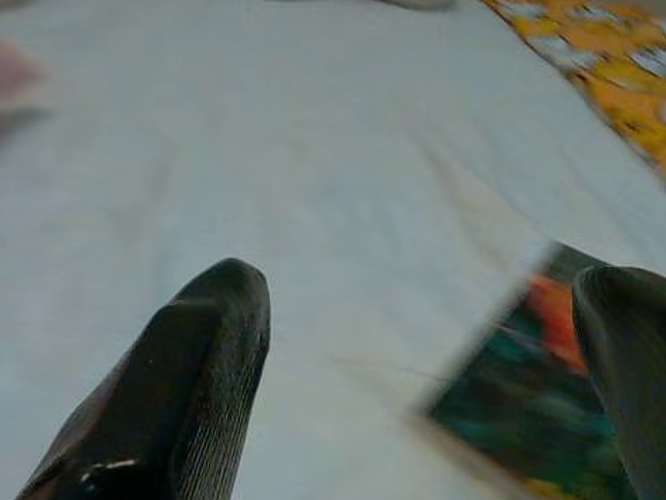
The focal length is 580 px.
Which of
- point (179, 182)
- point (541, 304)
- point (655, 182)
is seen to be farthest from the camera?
point (655, 182)

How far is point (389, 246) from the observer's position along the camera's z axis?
0.411 m

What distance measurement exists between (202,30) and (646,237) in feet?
2.074

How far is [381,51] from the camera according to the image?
2.629 ft

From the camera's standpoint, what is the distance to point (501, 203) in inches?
18.79

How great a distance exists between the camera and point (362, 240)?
415 millimetres

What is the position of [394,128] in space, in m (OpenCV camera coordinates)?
(0.062, -0.123, 0.583)

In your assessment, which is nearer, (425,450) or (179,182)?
(425,450)

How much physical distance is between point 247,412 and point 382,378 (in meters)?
0.224

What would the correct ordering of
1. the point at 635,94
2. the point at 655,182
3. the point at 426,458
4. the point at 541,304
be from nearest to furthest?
the point at 426,458, the point at 541,304, the point at 655,182, the point at 635,94

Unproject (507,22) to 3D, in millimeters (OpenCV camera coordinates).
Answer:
(310, -406, 996)

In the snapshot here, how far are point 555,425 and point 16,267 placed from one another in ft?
1.039

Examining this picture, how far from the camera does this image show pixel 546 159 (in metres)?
0.561

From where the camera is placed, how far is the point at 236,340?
81mm

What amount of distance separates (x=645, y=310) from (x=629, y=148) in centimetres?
61.3

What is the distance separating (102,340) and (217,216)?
0.443ft

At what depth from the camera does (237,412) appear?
8.3 cm

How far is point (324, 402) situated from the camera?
0.961 feet

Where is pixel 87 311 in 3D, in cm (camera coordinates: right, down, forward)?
(-13.6, 3.4, 33.3)

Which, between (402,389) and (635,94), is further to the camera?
(635,94)

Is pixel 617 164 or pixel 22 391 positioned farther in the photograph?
pixel 617 164

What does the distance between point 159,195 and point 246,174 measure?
2.88 inches

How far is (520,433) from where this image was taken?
0.276m
